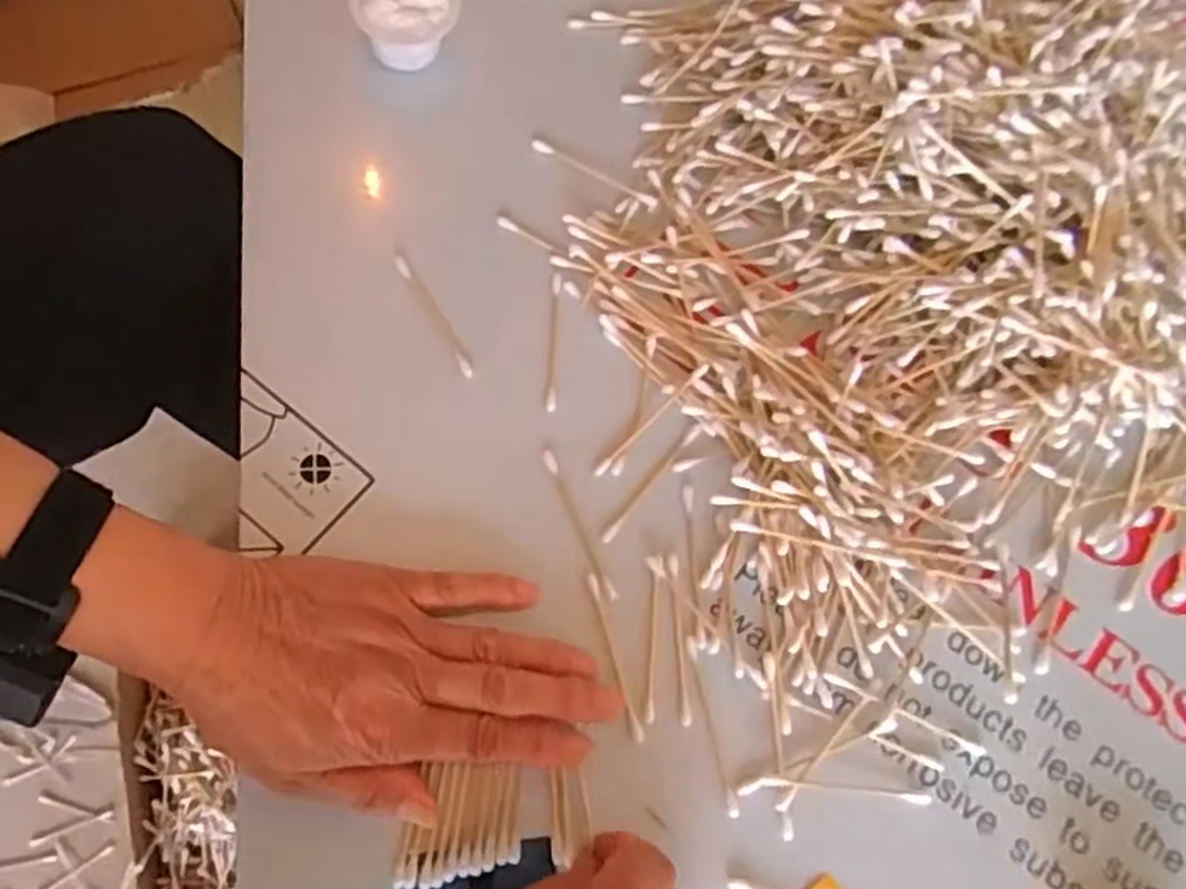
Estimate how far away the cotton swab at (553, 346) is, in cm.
40.9
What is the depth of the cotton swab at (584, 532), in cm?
38.0
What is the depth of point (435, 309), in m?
0.41
